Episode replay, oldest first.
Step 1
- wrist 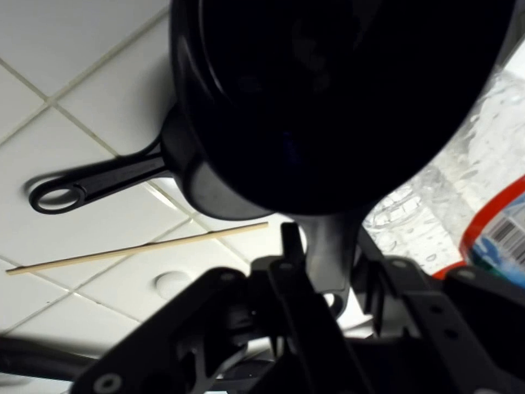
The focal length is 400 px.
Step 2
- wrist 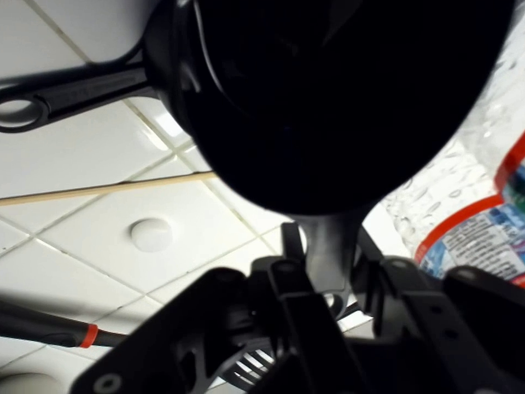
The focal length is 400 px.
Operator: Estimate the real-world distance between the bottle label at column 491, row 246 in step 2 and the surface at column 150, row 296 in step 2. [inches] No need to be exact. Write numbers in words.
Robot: eleven inches
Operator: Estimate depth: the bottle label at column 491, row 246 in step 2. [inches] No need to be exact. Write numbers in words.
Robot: six inches
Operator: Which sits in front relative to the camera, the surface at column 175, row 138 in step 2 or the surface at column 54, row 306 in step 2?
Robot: the surface at column 175, row 138 in step 2
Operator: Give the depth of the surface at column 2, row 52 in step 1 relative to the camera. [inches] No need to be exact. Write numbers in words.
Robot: seven inches
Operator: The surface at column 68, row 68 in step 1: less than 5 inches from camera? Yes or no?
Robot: no
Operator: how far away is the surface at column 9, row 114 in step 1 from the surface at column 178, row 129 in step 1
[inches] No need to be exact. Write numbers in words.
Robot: three inches
